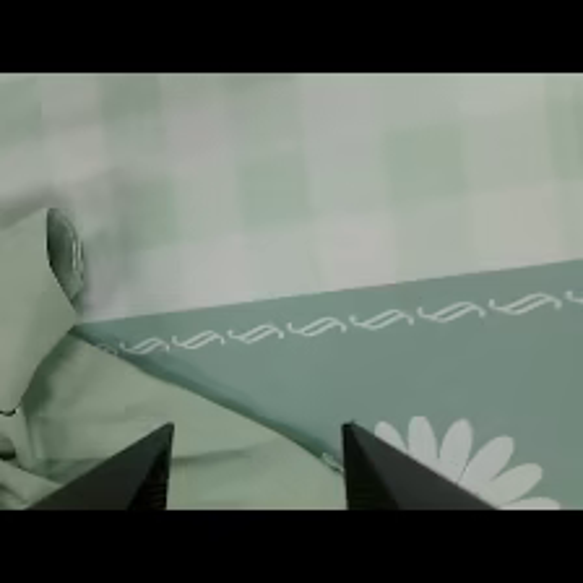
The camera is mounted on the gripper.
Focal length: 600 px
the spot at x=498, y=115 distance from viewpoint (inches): 11.7
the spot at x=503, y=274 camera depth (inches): 11.9
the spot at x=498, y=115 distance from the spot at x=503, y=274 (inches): 3.1
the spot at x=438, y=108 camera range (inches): 12.0
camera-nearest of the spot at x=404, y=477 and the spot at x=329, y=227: spot at x=404, y=477
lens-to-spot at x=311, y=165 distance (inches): 12.8
